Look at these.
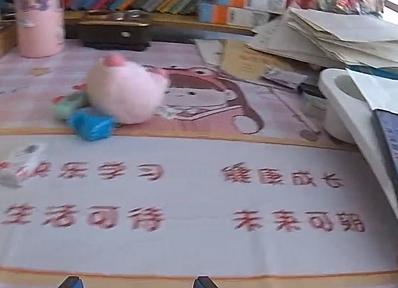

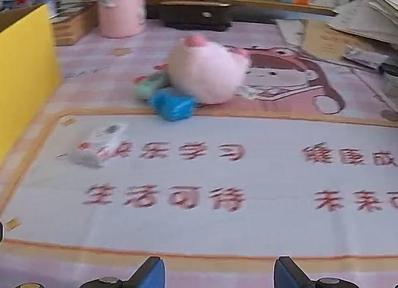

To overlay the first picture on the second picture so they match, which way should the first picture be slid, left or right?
Right

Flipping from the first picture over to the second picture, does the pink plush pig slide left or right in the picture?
Right

